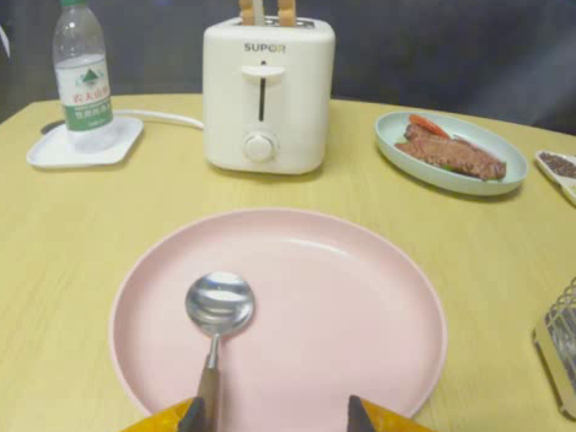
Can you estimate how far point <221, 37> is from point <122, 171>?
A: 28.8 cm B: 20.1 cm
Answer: B: 20.1 cm
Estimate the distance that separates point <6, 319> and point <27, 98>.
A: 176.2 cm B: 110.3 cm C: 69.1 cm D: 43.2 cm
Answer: C: 69.1 cm
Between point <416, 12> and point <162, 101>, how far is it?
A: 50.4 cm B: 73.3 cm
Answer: A: 50.4 cm
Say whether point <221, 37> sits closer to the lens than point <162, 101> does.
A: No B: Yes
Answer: B: Yes
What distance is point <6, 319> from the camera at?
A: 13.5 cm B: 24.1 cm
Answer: B: 24.1 cm
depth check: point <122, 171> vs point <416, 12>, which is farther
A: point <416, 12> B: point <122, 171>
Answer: A: point <416, 12>
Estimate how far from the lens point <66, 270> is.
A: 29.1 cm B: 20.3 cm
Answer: A: 29.1 cm
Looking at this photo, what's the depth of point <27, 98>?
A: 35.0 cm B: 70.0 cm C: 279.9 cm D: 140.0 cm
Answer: B: 70.0 cm
